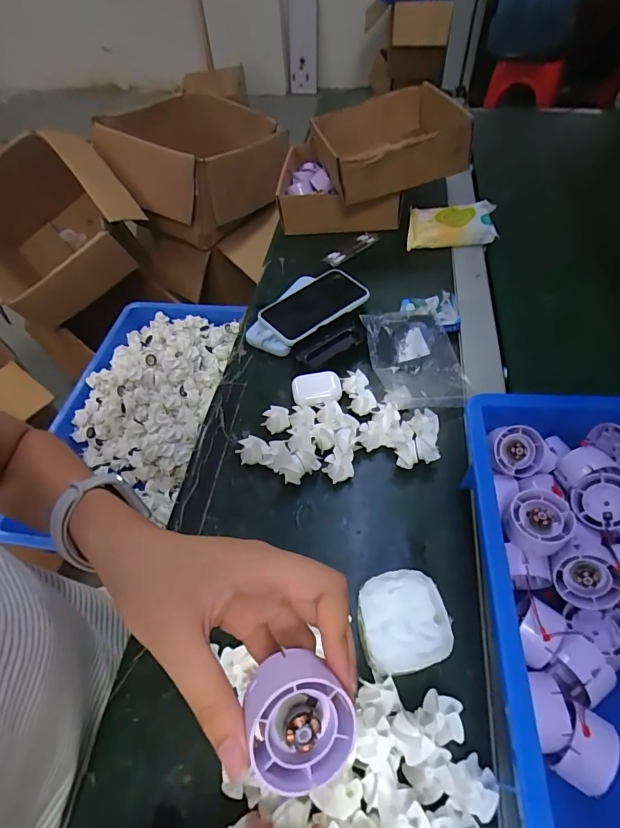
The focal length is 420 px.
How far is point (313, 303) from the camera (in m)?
0.58
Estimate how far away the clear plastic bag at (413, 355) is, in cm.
51.4
